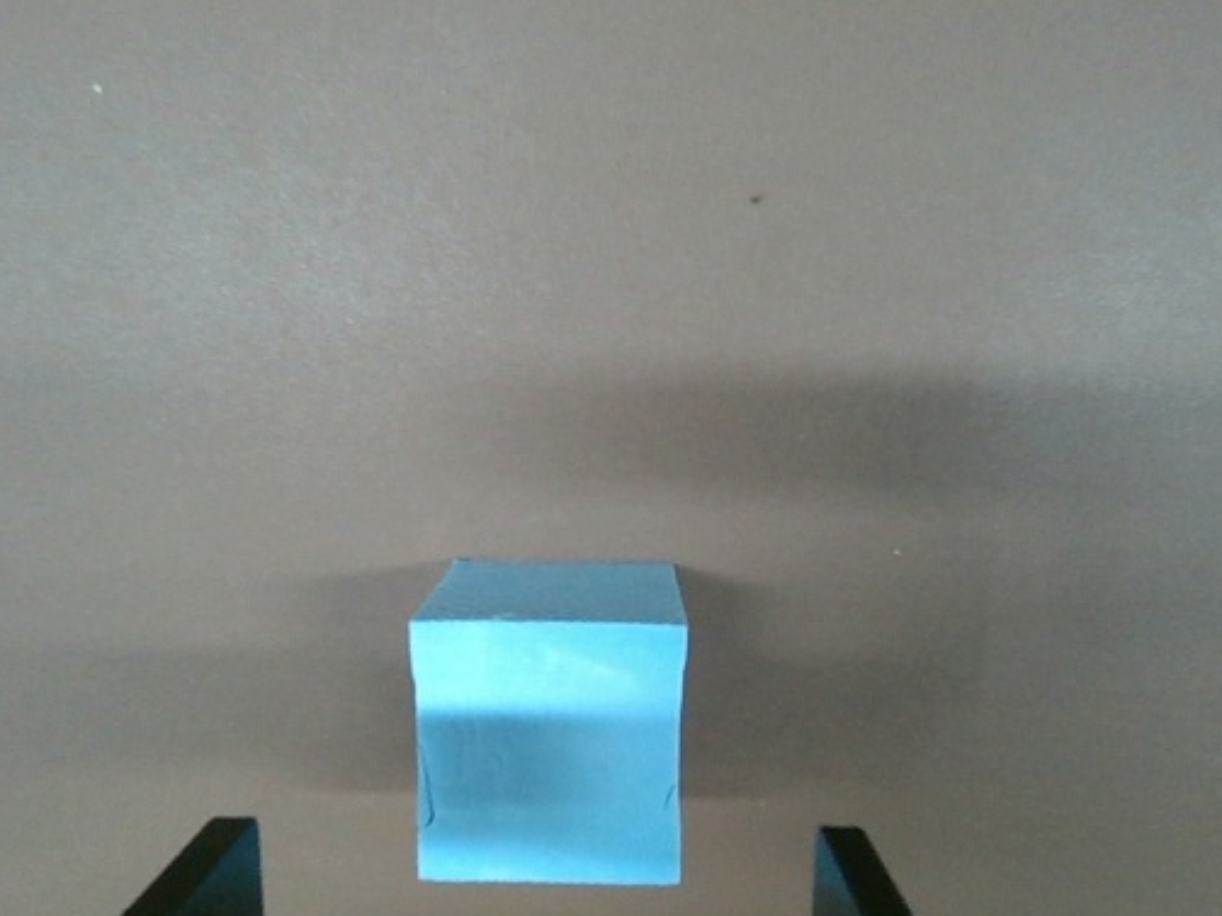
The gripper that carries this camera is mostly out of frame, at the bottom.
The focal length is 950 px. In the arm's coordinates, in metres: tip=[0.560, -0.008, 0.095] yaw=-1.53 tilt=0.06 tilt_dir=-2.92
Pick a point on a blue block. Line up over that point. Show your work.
Blue block: pixel (545, 662)
Going straight down, the gripper lands at: (548, 780)
Error right in the image: about 0.000 m
Error up in the image: about 0.027 m
Image right, in the arm's axes = (cos(yaw), sin(yaw)) = (cos(-1.53), sin(-1.53)) = (0.041, -0.999)
Image up, in the arm's axes = (-sin(yaw), cos(yaw)) = (0.999, 0.041)
Move = error right * image right + error up * image up = 0.000 * (0.041, -0.999) + 0.027 * (0.999, 0.041) = (0.027, 0.001) m
Target = tip + move = (0.560, -0.008) + (0.027, 0.001) = (0.587, -0.007) m
Distance to move = sqrt(0.027^2 + 0.001^2) = 0.027 m
Already lined up (within 0.02 m)? 0.027 >= 0.02, so no
